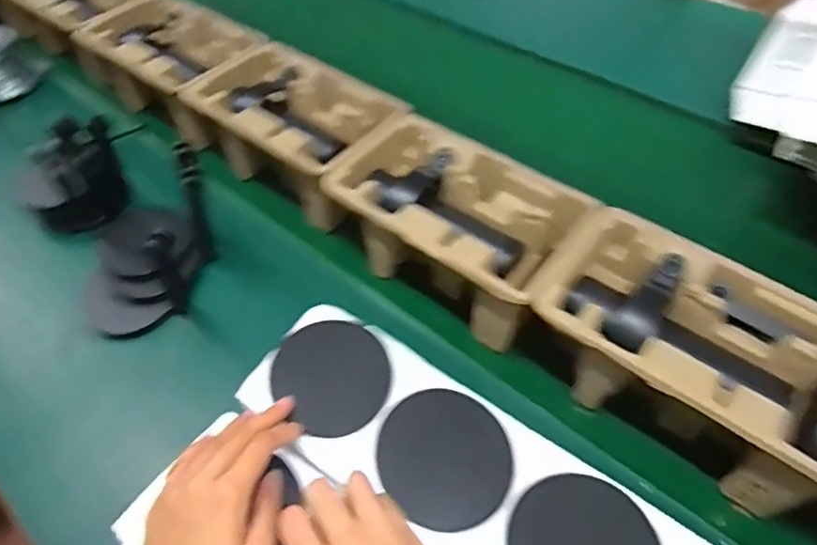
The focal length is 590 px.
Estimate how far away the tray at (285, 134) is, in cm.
71.8
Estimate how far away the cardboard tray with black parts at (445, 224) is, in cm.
60.6
